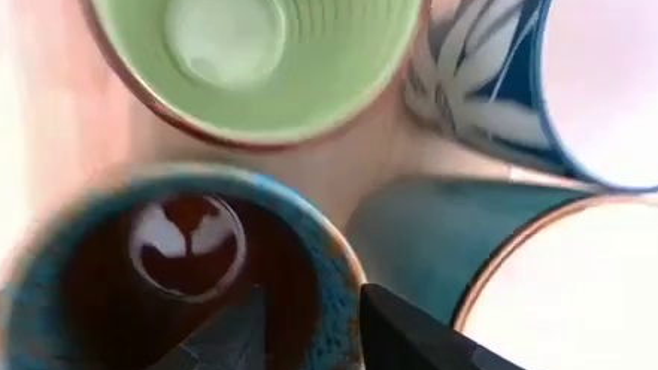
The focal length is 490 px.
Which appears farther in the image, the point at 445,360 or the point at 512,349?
the point at 512,349

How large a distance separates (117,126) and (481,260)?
0.655ft

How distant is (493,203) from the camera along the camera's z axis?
16.8 centimetres

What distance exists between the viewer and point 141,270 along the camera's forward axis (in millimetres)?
227

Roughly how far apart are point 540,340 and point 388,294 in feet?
0.25

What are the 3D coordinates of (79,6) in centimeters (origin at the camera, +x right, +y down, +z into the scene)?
(-12.7, -9.1, 23.9)

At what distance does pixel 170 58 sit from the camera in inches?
8.47

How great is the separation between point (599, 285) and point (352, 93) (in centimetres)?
9.4

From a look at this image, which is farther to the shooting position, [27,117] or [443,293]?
[27,117]

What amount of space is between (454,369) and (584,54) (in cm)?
11.6

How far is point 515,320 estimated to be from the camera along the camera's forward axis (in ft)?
0.48

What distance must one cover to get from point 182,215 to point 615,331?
0.18m

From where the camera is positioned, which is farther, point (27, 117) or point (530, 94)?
point (27, 117)

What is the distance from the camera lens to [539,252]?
0.15m

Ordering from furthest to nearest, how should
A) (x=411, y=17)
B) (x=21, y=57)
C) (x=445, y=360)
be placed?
(x=21, y=57) → (x=411, y=17) → (x=445, y=360)

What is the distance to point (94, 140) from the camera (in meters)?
0.25

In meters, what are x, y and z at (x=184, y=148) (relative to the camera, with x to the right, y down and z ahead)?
(-0.082, -0.020, 0.267)

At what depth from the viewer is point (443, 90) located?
19.3 cm

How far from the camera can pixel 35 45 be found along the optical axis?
0.771ft

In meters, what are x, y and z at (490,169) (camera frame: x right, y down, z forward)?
(0.086, -0.008, 0.273)

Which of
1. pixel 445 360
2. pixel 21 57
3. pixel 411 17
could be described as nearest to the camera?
pixel 445 360

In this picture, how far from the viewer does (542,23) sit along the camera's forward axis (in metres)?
0.14
